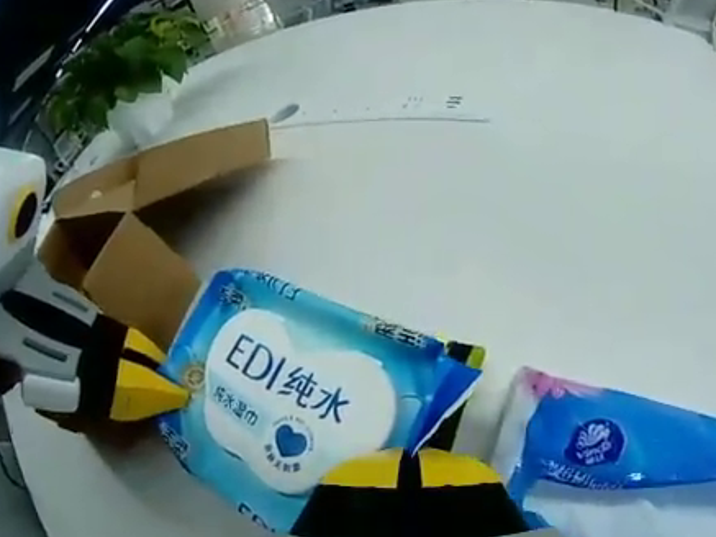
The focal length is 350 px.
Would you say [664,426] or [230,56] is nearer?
[664,426]

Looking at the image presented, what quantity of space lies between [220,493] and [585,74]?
49.2 cm

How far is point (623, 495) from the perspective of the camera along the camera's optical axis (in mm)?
62

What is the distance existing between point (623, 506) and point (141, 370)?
211 millimetres

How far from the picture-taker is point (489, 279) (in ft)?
0.606

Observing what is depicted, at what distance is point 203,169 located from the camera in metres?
0.249

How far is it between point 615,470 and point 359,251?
190 millimetres

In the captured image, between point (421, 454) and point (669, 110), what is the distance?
398 millimetres

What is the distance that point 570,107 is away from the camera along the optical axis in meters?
0.257

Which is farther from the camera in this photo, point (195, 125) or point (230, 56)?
point (230, 56)

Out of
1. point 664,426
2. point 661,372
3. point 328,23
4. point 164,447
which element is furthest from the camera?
point 328,23

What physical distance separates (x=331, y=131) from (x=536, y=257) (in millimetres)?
244

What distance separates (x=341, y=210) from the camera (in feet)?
0.847

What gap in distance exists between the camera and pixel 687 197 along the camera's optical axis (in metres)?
0.165

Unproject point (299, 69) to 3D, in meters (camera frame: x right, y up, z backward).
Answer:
(-0.112, 0.343, -0.522)

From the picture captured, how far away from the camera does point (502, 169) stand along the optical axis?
0.232 metres

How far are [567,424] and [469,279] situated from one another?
0.365 feet

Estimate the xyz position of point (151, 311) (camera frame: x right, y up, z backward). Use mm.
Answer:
(-158, -29, -227)

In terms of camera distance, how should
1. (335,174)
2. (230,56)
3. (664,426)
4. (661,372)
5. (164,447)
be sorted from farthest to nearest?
(230,56), (335,174), (164,447), (661,372), (664,426)

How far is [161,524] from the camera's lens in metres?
0.157

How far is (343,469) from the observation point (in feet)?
0.293

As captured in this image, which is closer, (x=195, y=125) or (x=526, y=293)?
(x=526, y=293)

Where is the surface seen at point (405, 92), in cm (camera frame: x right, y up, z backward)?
(4.6, 19.7, -34.6)
